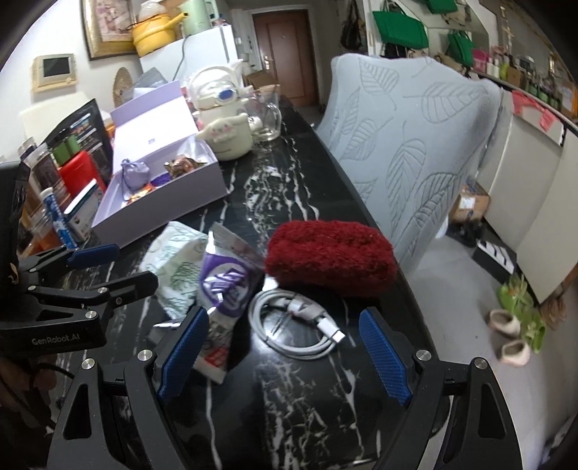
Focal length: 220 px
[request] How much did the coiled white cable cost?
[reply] Can't tell from the image.
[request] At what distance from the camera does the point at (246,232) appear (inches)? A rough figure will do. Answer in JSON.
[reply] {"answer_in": 10}
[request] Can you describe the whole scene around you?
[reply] I'm looking along a dark, marble-patterned surface holding a coiled white cable, a dark red bundle, some wrappers and an open box of small items. A chair with a pale, leaf-patterned cover stands on the right, and there is a brown door in the background. Black gripper parts with blue pads are visible at the bottom and left of the view.
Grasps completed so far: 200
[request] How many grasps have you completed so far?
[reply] I have completed 200 grasps so far.
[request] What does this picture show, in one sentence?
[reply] It shows a cluttered, dark marble-patterned surface in a home, with a white cable, a red bundle and wrappers in front of black and blue gripper parts.
